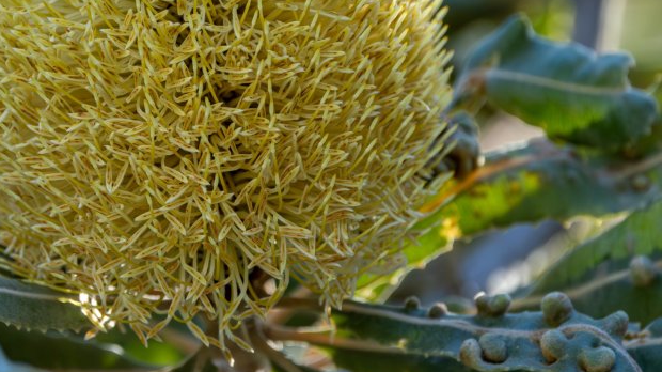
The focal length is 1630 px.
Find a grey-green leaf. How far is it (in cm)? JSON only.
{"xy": [529, 195], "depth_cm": 31.0}
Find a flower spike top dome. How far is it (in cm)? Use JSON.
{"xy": [194, 19], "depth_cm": 25.6}
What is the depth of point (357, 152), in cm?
26.2
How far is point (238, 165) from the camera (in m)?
0.26
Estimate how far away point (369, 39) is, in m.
0.27
